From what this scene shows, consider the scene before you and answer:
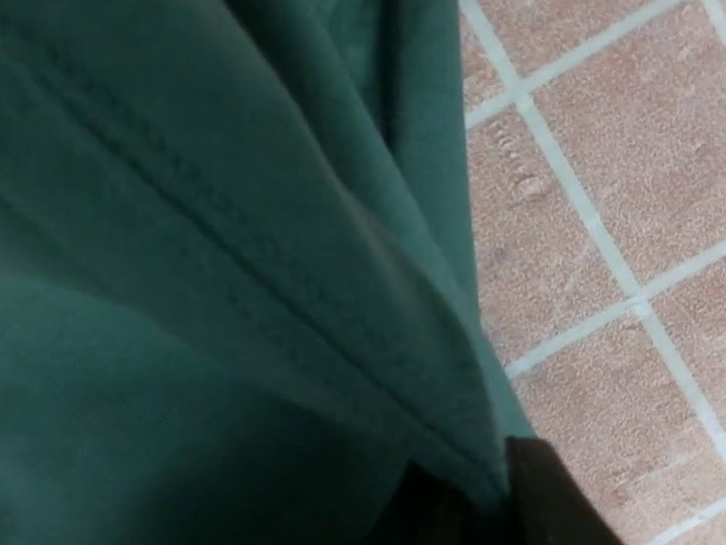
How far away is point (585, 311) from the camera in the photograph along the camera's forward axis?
0.585 ft

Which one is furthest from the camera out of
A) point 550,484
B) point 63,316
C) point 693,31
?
point 693,31

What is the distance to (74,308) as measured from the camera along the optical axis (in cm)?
14.4

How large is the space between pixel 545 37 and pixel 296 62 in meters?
0.05

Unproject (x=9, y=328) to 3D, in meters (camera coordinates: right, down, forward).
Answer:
(-0.053, 0.008, 0.145)

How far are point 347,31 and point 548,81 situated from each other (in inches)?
1.59

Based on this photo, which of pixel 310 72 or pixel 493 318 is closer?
pixel 310 72

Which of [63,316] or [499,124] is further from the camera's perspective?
[499,124]

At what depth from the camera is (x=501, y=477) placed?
0.10 m

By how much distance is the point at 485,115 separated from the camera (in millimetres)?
173

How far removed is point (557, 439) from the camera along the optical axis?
0.18 metres

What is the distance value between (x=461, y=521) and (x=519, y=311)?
90 mm

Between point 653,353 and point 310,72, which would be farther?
point 653,353

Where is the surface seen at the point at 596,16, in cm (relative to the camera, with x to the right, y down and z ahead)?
(4.4, -4.8, 16.9)

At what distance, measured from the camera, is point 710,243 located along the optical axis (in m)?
0.17

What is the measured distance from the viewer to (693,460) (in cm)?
18.3

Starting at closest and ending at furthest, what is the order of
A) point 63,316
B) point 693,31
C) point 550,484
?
point 550,484, point 63,316, point 693,31

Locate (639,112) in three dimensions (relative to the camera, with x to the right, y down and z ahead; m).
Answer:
(0.053, -0.031, 0.172)

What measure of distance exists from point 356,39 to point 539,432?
0.08 m

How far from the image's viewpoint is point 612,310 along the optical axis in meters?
0.18

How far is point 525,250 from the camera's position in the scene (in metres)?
0.18

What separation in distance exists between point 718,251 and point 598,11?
5.2 centimetres
